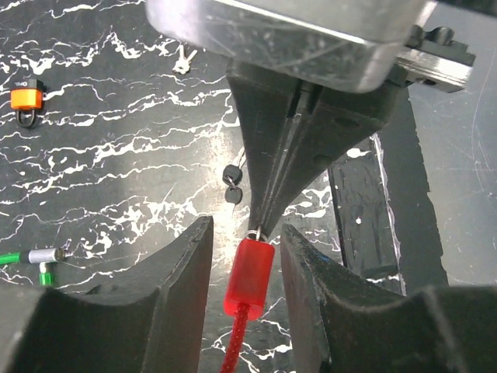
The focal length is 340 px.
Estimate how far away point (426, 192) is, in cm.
42.7
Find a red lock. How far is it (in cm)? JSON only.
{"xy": [255, 252], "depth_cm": 15.7}
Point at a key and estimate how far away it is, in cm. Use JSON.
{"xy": [233, 193], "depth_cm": 45.3}
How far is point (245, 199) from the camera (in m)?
0.454
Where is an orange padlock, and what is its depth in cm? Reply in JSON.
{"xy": [27, 91], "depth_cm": 49.8}
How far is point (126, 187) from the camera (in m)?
0.476
